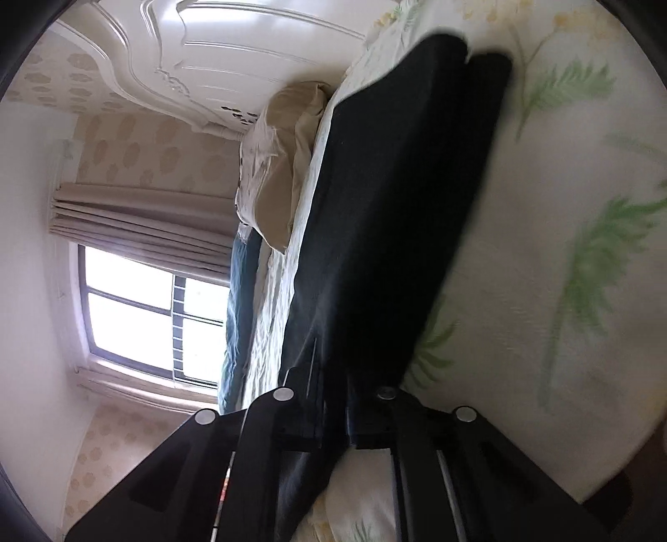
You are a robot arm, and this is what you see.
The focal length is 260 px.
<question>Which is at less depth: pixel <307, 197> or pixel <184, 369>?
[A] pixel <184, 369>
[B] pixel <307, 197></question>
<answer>B</answer>
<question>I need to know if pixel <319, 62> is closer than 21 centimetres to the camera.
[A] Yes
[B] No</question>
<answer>B</answer>
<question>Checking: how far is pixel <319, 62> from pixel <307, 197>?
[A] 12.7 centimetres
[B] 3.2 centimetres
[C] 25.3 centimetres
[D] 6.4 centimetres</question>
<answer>C</answer>
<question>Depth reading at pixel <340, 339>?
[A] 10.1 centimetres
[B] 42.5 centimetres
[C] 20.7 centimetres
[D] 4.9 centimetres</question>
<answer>A</answer>
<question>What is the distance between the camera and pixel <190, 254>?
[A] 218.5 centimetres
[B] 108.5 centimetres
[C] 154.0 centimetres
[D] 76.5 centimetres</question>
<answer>C</answer>
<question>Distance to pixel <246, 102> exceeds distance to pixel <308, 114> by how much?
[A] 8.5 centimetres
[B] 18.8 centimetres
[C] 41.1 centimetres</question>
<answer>B</answer>
